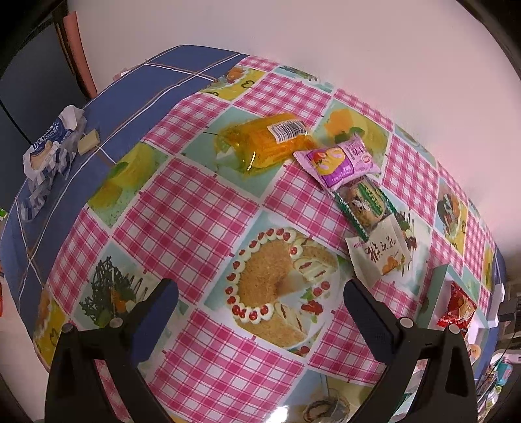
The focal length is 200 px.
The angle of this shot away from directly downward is 24 degrees.
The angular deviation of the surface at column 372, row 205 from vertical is 84 degrees.
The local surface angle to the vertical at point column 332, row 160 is 72 degrees.
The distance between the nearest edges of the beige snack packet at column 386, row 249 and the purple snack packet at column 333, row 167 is 0.047 m.
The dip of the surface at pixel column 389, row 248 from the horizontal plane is 3 degrees.
